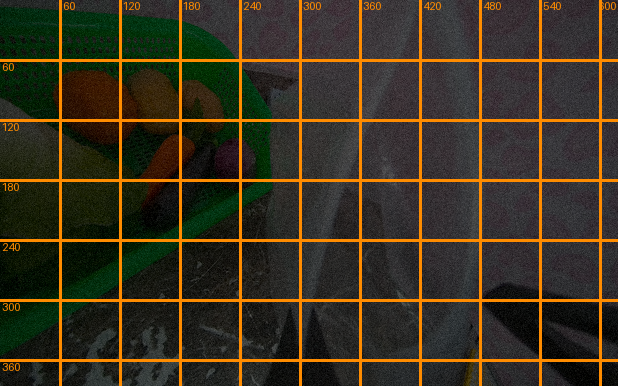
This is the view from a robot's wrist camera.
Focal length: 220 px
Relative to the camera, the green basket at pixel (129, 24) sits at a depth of 266 mm.
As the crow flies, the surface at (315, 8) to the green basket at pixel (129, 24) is 372 mm.
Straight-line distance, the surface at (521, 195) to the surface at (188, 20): 753 mm.
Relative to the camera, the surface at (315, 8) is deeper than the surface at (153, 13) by 130 mm.
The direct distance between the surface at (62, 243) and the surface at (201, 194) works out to 174 mm.
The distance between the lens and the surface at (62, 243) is 165 mm.
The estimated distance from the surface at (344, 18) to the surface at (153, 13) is 413 mm.
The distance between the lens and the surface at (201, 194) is 333 mm.
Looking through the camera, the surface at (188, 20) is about 388 mm away.
